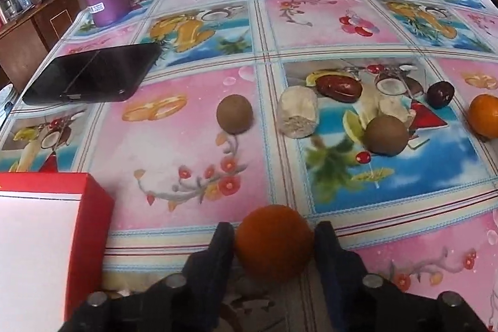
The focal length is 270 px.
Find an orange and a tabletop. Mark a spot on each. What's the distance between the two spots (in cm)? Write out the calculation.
Orange: at (274, 243), depth: about 10.1 cm
Tabletop: at (188, 174), depth: about 15.4 cm
Gap across the image: about 5.6 cm
Depth gap = 15.4 - 10.1 = 5.3 cm
Total distance = sqrt(gap across the image^2 + depth gap^2) = sqrt(5.6^2 + 5.3^2) = 7.7 cm
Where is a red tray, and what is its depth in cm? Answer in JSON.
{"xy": [92, 208], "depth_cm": 11.8}
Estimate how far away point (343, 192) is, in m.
0.14
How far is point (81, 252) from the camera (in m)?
0.10
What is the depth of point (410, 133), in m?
0.16
